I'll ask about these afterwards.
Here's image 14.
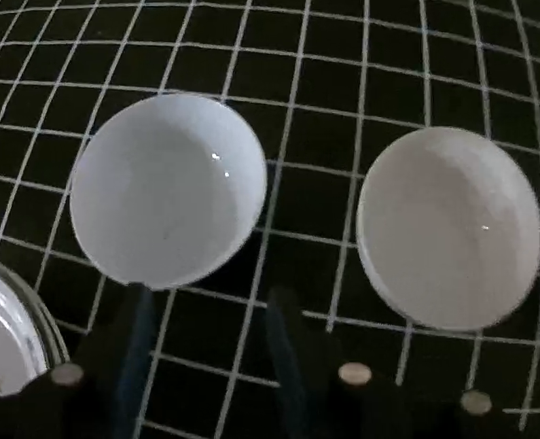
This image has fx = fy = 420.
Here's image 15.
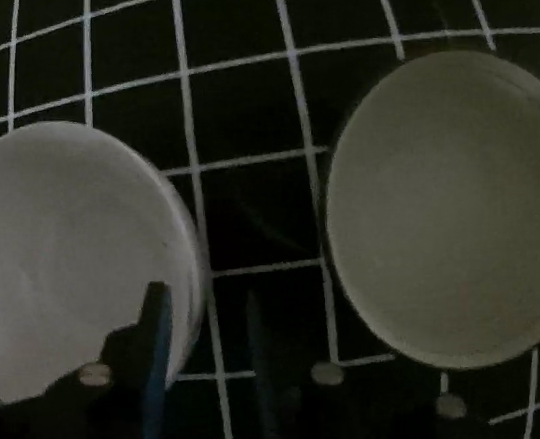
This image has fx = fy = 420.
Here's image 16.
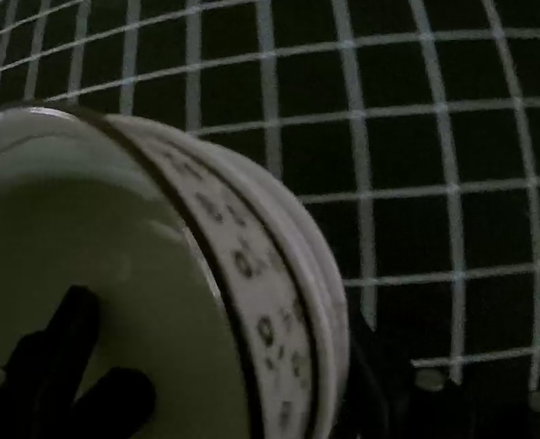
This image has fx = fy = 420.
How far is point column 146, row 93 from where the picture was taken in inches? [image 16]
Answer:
10.4 in.
